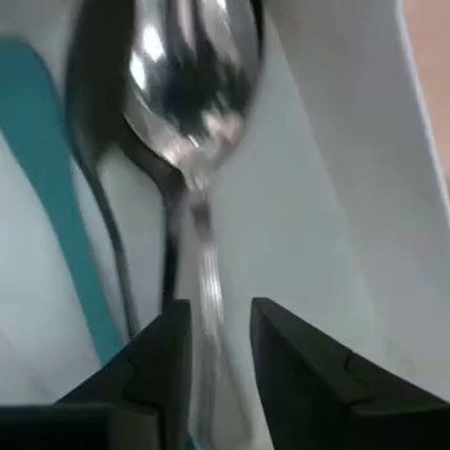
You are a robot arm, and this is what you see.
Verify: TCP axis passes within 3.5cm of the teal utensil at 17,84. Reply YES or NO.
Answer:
NO
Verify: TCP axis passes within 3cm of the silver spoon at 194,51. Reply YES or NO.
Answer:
NO
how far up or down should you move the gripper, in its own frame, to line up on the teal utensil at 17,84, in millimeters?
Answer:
56mm up.
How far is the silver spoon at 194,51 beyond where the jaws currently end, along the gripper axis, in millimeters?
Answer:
25mm.
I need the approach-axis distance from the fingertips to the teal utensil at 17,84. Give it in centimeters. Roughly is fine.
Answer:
About 3cm.
